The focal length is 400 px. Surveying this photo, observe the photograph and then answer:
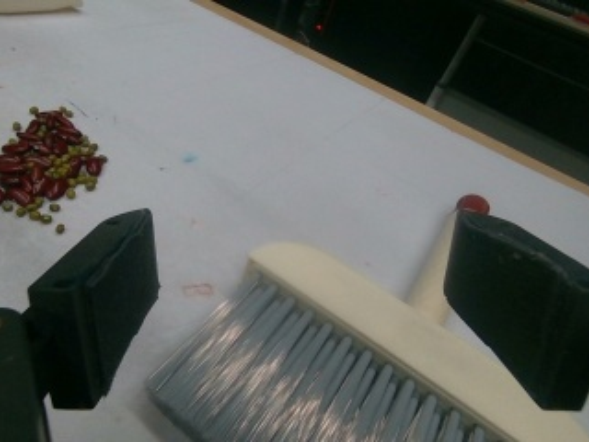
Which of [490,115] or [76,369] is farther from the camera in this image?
[490,115]

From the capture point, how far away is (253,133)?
1.015 feet

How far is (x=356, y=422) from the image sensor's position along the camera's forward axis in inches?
6.01

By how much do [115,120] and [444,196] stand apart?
0.831ft

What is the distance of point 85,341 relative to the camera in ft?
0.207

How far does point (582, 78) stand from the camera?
1.373 m

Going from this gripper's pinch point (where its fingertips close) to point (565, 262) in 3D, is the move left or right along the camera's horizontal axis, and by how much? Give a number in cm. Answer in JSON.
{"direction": "right", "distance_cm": 4.6}

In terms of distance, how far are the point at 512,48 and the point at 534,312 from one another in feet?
5.482

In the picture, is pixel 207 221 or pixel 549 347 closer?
pixel 549 347

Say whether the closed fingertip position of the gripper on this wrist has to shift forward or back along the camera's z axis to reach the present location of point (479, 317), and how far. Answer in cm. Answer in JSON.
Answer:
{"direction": "back", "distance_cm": 2.7}

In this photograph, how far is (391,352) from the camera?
17.3 centimetres

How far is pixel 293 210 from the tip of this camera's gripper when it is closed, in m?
0.140

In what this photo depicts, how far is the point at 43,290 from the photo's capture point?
0.061 meters

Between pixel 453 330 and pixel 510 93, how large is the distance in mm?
1568

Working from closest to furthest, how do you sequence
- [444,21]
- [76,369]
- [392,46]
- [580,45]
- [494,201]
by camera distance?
1. [76,369]
2. [494,201]
3. [580,45]
4. [444,21]
5. [392,46]

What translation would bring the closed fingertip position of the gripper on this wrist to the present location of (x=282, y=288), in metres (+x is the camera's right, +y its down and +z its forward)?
(-0.008, 0.025, 0.073)

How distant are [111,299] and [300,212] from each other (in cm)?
18.7

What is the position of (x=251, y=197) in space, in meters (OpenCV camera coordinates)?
(-0.027, -0.014, 0.249)

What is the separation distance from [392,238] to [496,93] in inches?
60.27

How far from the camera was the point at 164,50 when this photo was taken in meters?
0.376

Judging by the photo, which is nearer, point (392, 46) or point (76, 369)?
point (76, 369)

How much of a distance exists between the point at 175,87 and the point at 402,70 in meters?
1.589

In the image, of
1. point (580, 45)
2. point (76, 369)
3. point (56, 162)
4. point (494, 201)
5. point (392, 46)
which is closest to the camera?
point (76, 369)

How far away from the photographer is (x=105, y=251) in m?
0.073

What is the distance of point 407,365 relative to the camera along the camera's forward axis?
171 mm

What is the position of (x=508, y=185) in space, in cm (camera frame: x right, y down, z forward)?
(19.3, -3.3, 37.3)

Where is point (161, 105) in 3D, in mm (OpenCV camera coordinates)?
(-102, -88, 300)
